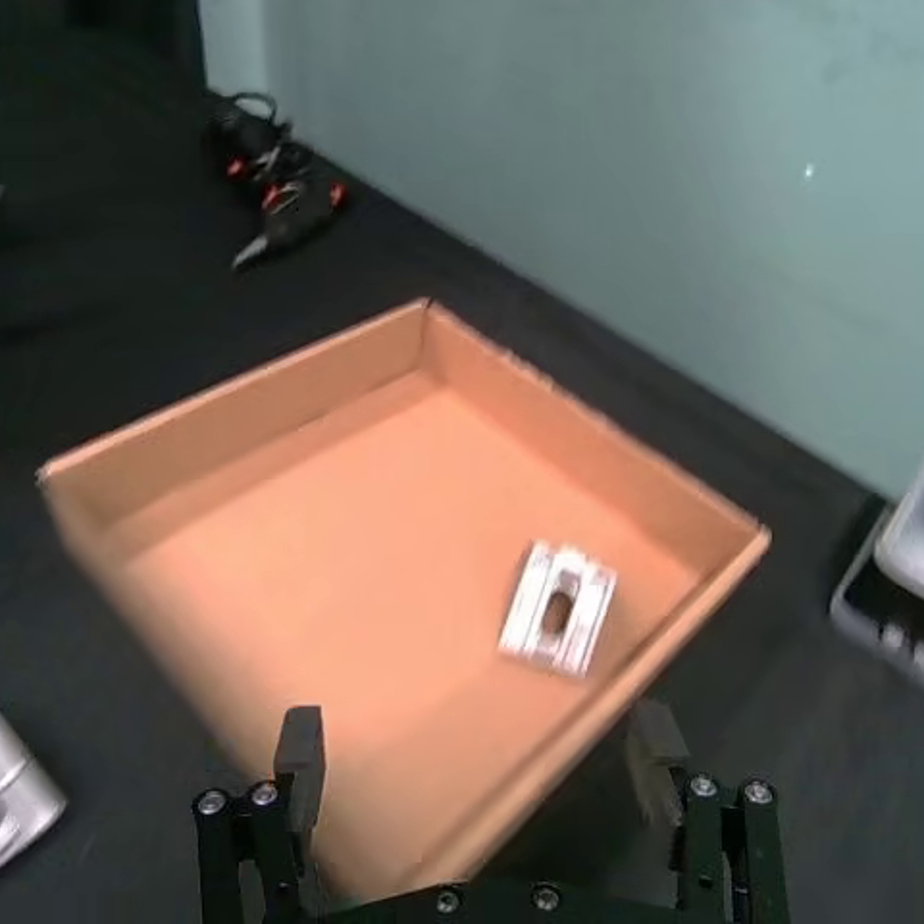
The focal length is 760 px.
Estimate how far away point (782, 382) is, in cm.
69.7
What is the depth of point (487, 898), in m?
0.119
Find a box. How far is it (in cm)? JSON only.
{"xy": [312, 530], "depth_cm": 32.3}
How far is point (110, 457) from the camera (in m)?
0.293
